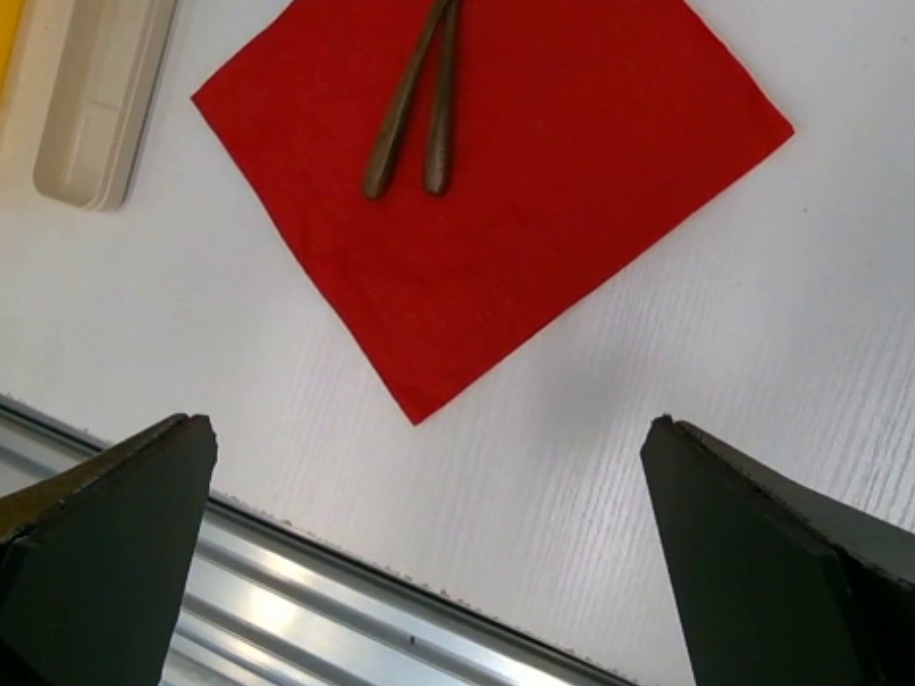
Q: How far past the fingertips, in the pointing direction, is the napkin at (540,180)? Report lengths in meters. Answer in JSON.
A: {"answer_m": 0.178}
Q: How far do the arm's fingertips sit from the metal rail? Report lengths in meters. Answer in JSON.
A: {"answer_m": 0.236}
Q: In this picture, the napkin is left of the gripper or right? Answer in JSON.
A: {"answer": "right"}
